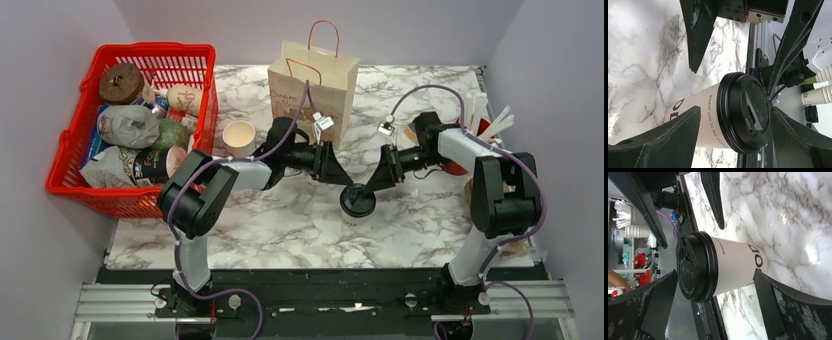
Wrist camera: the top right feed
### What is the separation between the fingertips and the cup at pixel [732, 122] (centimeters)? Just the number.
1.8

